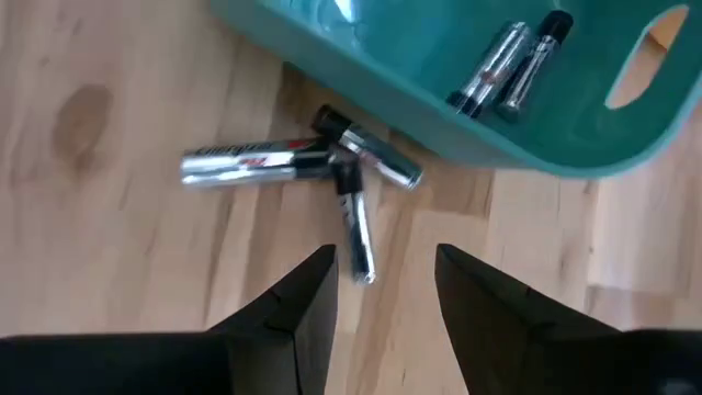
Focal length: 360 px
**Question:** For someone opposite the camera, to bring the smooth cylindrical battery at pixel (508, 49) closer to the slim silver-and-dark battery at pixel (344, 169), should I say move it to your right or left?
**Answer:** right

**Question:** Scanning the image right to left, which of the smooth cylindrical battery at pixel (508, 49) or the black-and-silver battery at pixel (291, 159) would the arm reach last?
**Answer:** the black-and-silver battery

